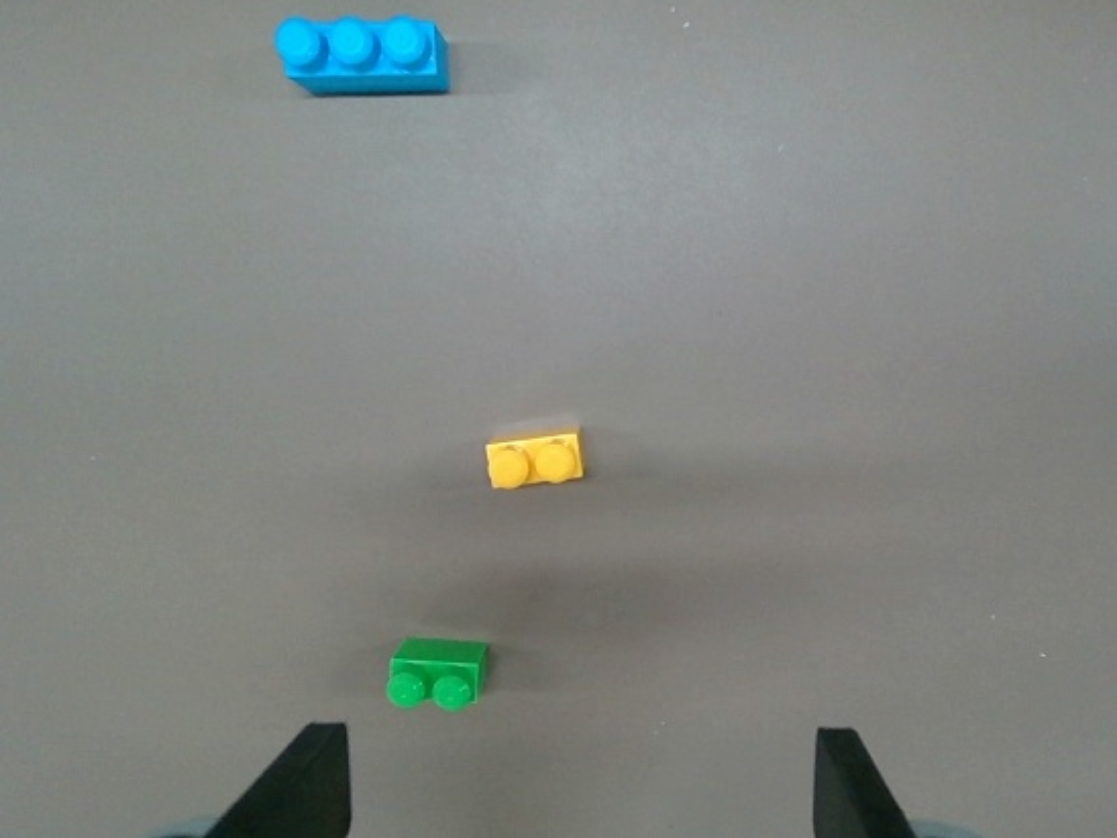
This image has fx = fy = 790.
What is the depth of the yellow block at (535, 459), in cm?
52.9
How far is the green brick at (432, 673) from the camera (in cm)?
54.6
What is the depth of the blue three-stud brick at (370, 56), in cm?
46.8
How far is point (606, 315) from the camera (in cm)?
55.7
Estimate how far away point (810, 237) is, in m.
0.552
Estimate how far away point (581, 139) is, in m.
0.535
